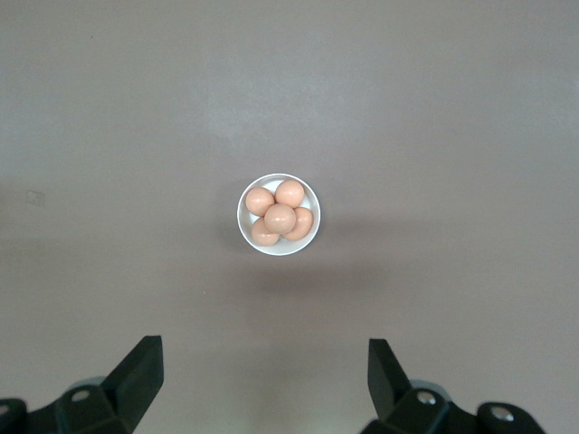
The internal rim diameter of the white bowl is 10.9 cm.
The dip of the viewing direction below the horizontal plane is 80°.
